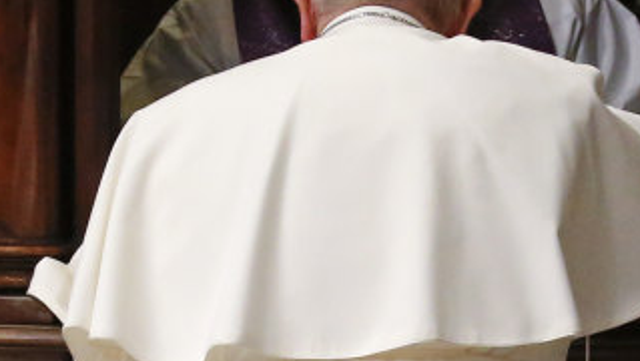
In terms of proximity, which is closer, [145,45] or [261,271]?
[261,271]

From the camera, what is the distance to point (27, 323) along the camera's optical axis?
796 centimetres

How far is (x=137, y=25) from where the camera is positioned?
9.88 m

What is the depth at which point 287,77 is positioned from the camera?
6.18 metres

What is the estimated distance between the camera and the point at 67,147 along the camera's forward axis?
8271 mm

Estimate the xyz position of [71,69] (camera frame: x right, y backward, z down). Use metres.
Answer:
(-0.48, -8.32, -0.21)

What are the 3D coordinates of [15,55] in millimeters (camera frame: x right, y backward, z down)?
(-567, -8083, -233)

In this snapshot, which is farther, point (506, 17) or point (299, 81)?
point (506, 17)

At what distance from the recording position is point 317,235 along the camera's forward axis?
6101 mm

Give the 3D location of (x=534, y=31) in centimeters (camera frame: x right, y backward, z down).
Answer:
(47, -948, -33)

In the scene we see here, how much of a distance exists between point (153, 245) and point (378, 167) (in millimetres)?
400

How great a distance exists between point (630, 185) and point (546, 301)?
0.40m

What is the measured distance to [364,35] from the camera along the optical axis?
20.5 ft

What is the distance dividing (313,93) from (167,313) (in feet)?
1.28

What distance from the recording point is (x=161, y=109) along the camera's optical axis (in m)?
6.37

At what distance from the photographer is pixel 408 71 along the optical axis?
20.1 ft

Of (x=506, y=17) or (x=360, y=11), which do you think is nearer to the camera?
(x=360, y=11)

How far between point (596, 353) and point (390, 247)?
7.56 feet

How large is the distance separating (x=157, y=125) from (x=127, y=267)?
213 mm

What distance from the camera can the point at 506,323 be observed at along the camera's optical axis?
19.8 ft

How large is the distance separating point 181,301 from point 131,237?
5.1 inches
